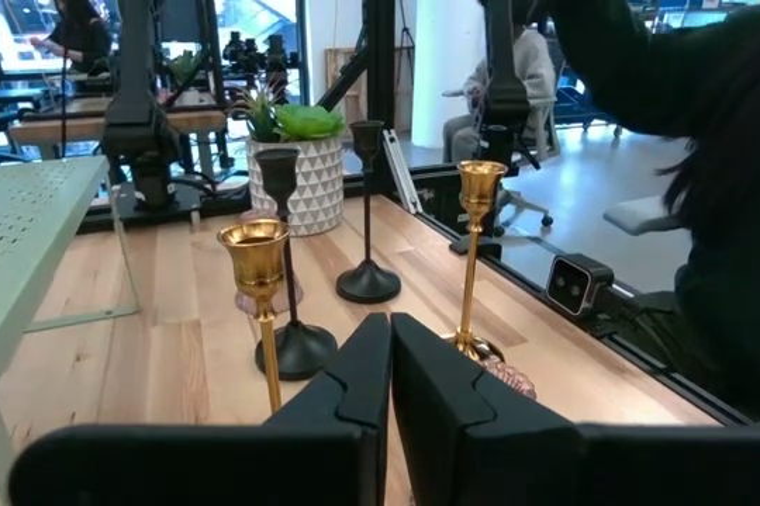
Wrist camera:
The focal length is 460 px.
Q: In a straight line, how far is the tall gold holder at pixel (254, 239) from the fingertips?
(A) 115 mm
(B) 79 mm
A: A
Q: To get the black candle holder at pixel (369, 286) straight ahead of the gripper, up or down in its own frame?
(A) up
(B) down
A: B
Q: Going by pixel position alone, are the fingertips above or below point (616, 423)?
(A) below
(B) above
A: B
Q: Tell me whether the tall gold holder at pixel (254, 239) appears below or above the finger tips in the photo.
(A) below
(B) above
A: B
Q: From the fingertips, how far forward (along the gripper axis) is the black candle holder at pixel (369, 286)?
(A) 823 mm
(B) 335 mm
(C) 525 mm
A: B
